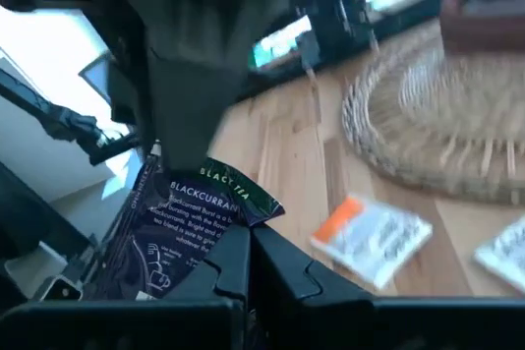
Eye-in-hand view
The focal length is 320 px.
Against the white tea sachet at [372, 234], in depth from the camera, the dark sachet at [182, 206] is closer.
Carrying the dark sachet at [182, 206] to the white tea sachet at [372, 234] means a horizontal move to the right in the frame.
